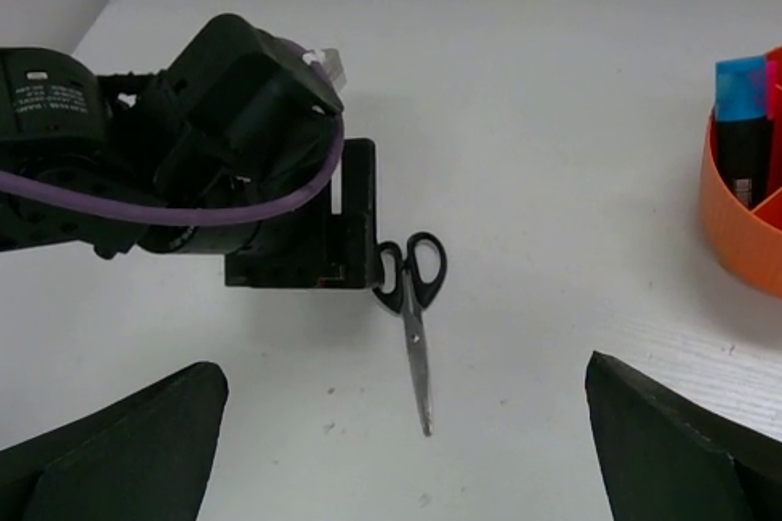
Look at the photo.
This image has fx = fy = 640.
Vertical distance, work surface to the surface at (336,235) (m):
0.097
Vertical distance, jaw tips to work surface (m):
0.282
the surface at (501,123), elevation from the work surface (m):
0.000
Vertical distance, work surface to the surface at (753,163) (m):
0.082
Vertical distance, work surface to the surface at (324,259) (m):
0.101
